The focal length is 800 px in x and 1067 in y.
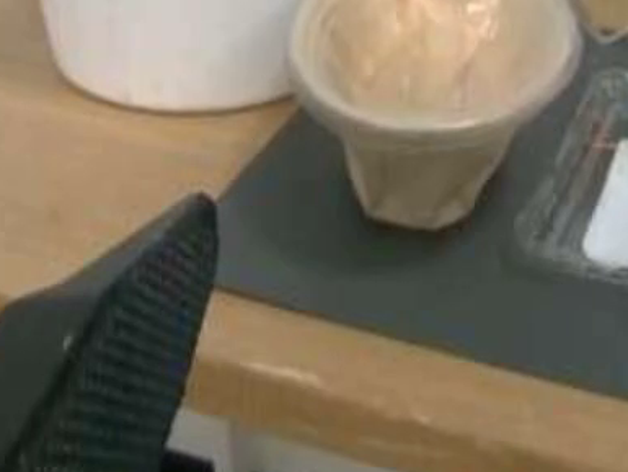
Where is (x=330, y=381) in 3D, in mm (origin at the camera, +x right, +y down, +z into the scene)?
(8, 44, 332)

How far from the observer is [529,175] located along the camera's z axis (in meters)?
0.46

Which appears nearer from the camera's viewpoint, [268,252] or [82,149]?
[268,252]

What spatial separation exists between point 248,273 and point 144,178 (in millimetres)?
102

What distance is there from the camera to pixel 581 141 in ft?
1.55

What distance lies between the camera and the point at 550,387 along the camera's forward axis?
0.32m

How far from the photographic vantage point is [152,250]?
103 mm

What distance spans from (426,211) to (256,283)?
0.09 m

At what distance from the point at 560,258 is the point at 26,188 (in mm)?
280

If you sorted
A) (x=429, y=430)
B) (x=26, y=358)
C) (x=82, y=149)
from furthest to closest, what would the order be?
(x=82, y=149) > (x=429, y=430) > (x=26, y=358)

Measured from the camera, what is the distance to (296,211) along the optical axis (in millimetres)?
431

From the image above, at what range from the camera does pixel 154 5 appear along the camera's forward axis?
0.48 meters

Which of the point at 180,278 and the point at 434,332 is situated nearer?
the point at 180,278

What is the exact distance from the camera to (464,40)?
491mm

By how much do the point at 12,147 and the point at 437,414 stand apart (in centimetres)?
29.1

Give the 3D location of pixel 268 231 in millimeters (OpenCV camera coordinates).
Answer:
(-21, -2, 418)

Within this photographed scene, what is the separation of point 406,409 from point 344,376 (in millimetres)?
30

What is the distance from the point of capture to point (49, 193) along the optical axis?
452 mm

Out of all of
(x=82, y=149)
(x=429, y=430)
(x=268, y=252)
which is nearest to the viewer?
(x=429, y=430)

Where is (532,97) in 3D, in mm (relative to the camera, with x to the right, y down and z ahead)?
(101, -47, 356)

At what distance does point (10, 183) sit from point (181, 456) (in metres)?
0.97

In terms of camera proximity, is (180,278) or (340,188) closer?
(180,278)

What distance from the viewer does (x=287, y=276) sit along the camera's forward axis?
38.8cm
